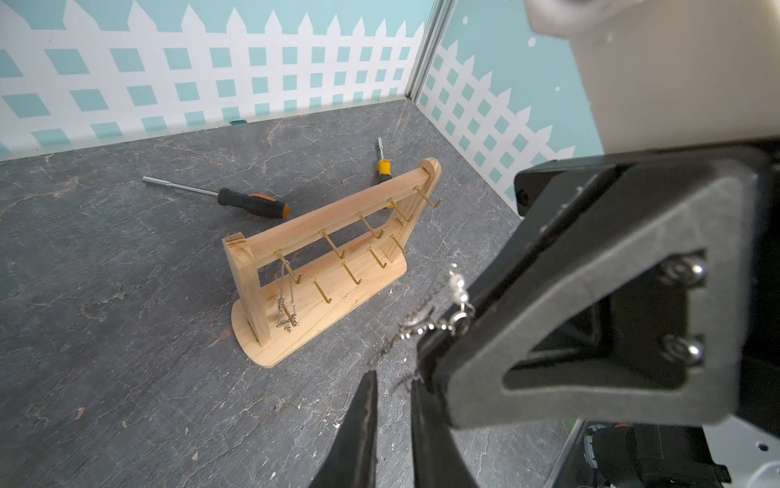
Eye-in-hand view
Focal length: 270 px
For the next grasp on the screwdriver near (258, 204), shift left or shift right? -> left
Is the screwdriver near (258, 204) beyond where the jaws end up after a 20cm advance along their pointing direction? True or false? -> true
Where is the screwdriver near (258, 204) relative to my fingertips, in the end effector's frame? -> left by 19.7cm, down by 5.3cm, forward by 31.3cm
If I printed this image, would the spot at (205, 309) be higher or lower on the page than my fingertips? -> higher
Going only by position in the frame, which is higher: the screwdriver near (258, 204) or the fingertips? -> the screwdriver near (258, 204)
